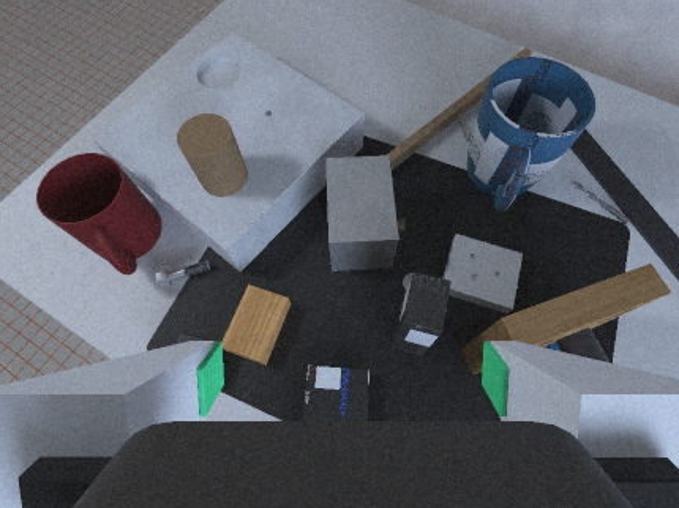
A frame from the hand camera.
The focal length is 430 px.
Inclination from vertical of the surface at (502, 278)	88°
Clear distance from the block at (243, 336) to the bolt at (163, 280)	49 millimetres
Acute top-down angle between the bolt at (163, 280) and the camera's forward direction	74°
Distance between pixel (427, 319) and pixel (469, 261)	133 millimetres
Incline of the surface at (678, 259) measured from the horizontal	0°
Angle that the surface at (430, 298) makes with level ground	0°
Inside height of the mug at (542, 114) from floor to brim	119 millimetres
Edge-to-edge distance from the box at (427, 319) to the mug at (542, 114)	113 millimetres
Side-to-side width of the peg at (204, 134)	46 millimetres
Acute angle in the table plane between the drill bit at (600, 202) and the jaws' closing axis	47°
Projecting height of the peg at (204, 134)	66 millimetres
